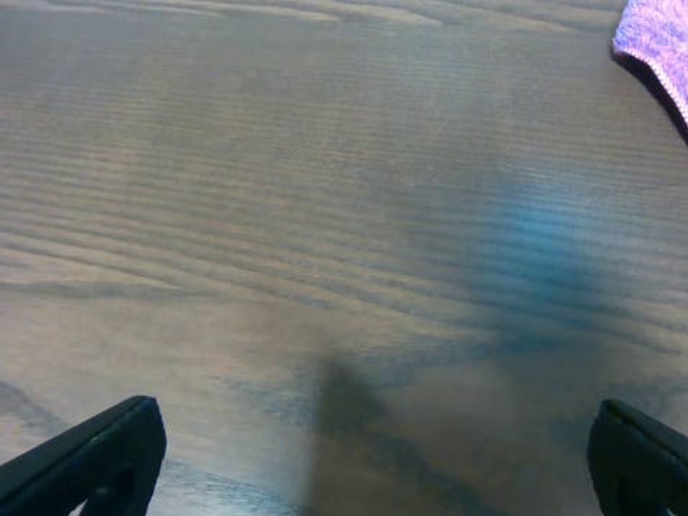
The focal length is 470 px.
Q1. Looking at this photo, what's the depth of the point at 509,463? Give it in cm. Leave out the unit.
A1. 15.9

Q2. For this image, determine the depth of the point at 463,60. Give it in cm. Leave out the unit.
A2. 25.0

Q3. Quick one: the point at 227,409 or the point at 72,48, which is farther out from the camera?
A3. point at 72,48

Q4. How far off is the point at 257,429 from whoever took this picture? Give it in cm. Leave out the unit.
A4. 17.6

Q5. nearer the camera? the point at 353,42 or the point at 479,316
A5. point at 479,316

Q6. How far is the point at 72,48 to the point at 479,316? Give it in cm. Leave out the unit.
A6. 29.2

